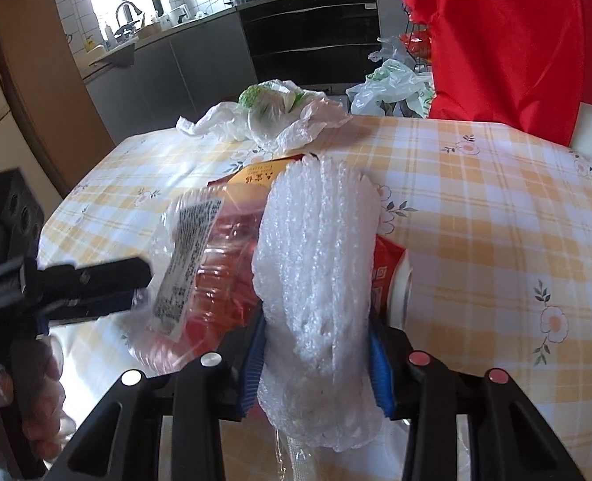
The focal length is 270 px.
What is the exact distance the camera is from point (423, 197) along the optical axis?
233 millimetres

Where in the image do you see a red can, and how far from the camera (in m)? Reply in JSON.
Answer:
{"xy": [391, 277], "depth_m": 0.132}

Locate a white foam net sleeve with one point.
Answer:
(318, 290)

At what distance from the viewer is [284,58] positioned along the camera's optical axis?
1.568m

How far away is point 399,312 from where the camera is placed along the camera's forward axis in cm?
12.2

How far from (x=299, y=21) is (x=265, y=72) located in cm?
47.6

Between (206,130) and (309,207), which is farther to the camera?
(206,130)

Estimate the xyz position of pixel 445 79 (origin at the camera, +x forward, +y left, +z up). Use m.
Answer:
(0.298, -0.211, 0.234)

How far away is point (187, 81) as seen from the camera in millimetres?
1524

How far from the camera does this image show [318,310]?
8.9cm

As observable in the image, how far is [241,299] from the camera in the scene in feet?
0.420

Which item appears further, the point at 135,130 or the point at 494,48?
the point at 135,130

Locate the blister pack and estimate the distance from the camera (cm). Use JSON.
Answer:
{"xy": [208, 268], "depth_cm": 13.5}

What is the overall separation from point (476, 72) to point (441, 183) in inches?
7.06

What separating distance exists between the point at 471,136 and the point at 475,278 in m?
0.221

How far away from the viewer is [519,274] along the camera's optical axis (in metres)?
0.159

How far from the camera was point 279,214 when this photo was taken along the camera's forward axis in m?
0.107

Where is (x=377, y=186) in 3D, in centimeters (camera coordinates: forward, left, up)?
(25.5, -7.9, 5.3)

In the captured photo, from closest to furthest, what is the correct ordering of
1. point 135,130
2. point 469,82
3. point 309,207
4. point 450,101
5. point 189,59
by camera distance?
point 309,207 < point 469,82 < point 450,101 < point 135,130 < point 189,59

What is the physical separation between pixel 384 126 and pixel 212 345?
330 mm
